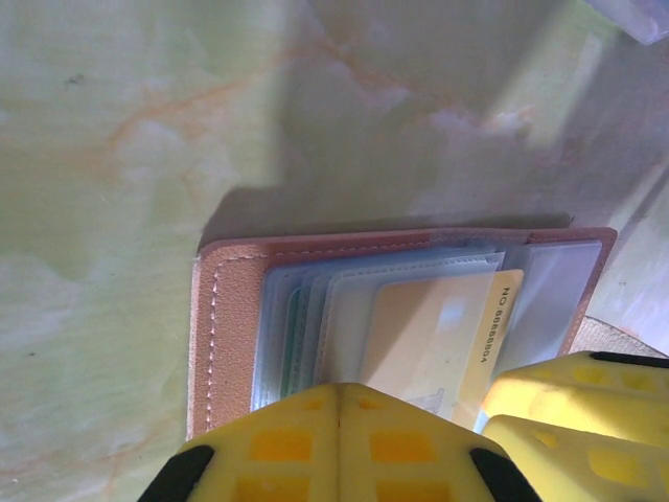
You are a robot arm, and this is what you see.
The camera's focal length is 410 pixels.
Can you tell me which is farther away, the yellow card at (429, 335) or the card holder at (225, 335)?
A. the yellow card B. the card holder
A. the yellow card
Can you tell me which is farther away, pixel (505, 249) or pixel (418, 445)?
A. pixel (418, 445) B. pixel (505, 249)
B. pixel (505, 249)
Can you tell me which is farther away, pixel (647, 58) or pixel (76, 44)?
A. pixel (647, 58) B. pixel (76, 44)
A. pixel (647, 58)
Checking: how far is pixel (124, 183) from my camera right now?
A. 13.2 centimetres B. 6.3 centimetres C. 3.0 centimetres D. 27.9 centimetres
B. 6.3 centimetres
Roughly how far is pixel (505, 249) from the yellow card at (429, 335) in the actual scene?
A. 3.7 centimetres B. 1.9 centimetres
A. 3.7 centimetres
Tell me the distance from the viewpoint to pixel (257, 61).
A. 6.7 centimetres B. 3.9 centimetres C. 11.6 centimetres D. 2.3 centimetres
A. 6.7 centimetres
